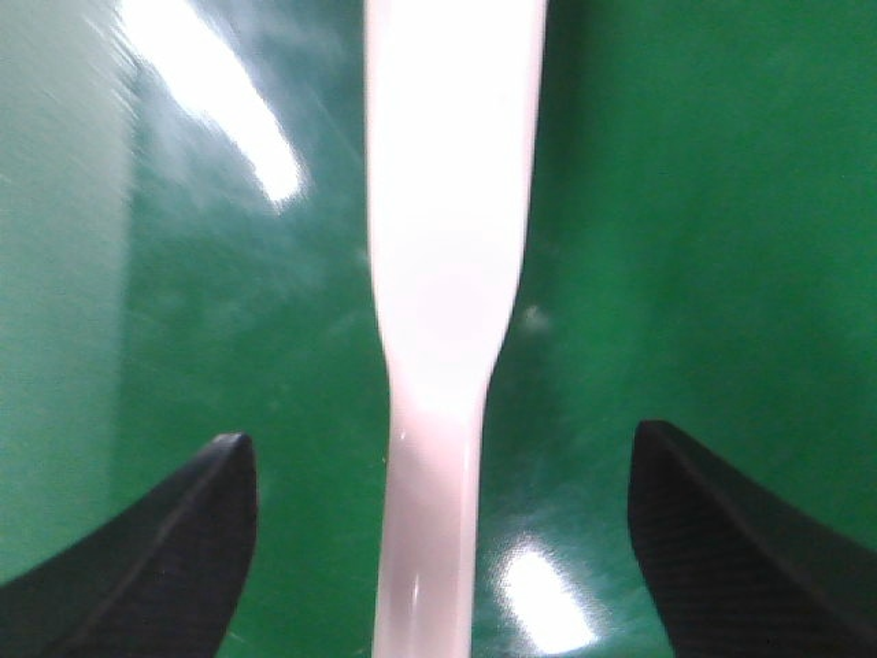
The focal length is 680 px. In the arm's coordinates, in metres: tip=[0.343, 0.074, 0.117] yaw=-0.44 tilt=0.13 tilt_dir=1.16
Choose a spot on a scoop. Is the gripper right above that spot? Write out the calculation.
Scoop: pixel (452, 67)
Where the gripper would land: (438, 379)
Error right in the picture ≈ 0.001 m
Error up in the picture ≈ 0.075 m
Picture right, in the arm's axes = (cos(yaw), sin(yaw)) = (cos(-0.44), sin(-0.44)) = (0.905, -0.426)
Picture up, in the arm's axes = (-sin(yaw), cos(yaw)) = (0.426, 0.905)
Move = error right × picture right + error up × picture up = 0.001 × (0.905, -0.426) + 0.075 × (0.426, 0.905) = (0.033, 0.067) m
Goal = tip + move = (0.343, 0.074) + (0.033, 0.067) = (0.376, 0.141) m
Distance to move = √(0.033² + 0.067²) = 0.075 m
Lined up (within 0.02 m)? 0.075 ≥ 0.02, so no
